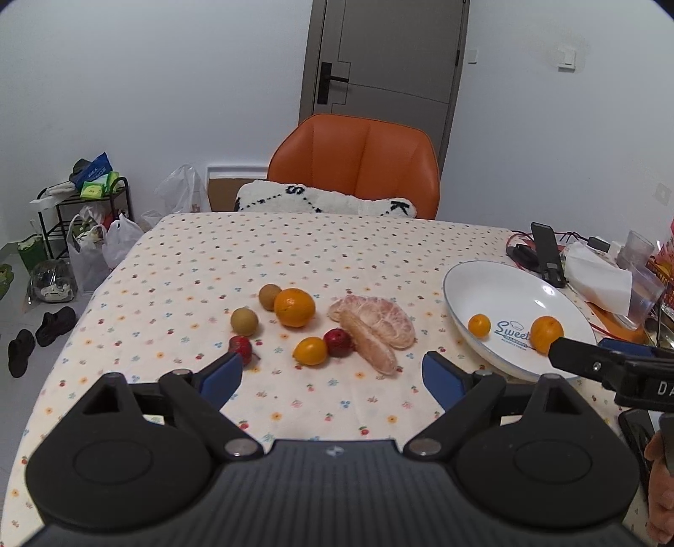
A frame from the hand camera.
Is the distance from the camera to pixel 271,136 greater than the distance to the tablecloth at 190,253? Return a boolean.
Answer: True
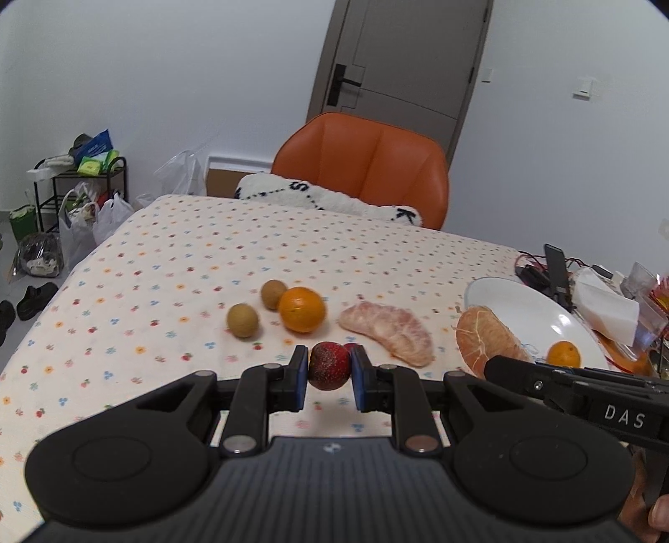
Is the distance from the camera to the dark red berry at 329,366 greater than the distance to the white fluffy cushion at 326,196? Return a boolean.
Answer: False
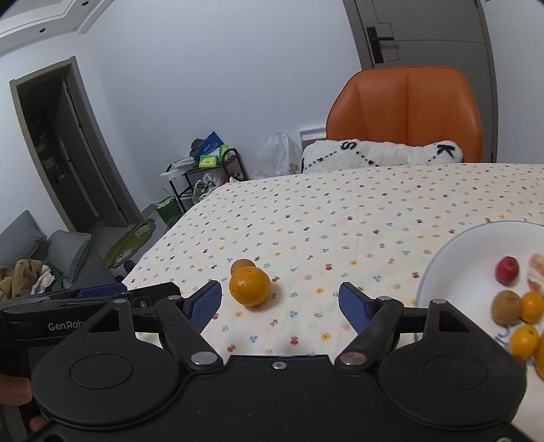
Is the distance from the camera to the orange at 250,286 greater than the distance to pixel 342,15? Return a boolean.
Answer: False
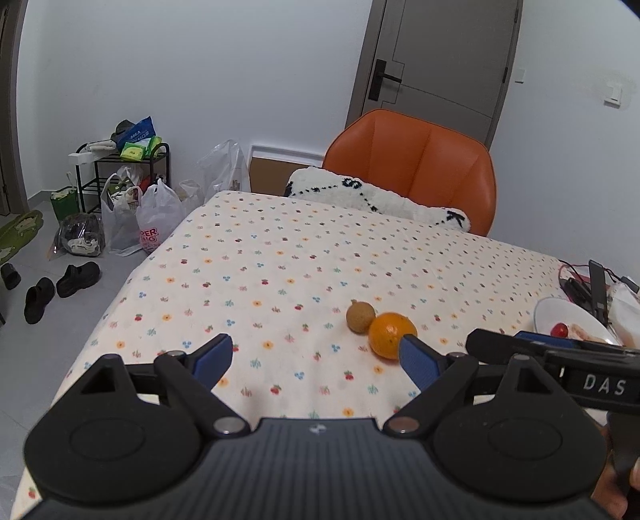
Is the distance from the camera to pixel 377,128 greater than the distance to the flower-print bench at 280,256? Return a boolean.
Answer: True
